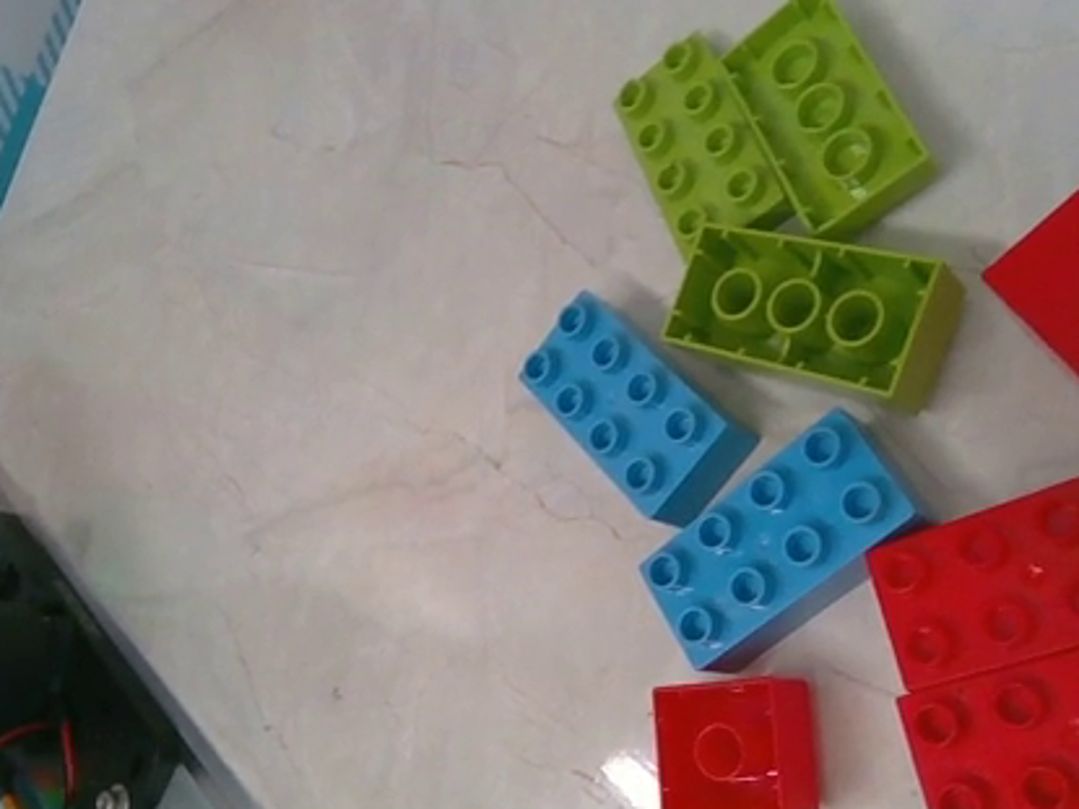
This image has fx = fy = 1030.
> If the wrist camera were rolled a half turn about its viewing axis before the shot, which side of the lime green brick at (685, 118) would the lime green lego at (851, 318) appear on, right or left?
Left.
> Taking image rows numbered from the top, is the row of the lime green brick at (685, 118) minus the row of the lime green lego at (851, 318) positive or negative?
Negative.
> If the arm was aimed at the lime green brick at (685, 118) but stopped at the lime green lego at (851, 318), on which side of its target did it miss, left or right?
Right.
> Rotating the picture 90 degrees counterclockwise, which would sit farther right, the lime green lego at (851, 318) or the lime green brick at (685, 118)?
The lime green lego.
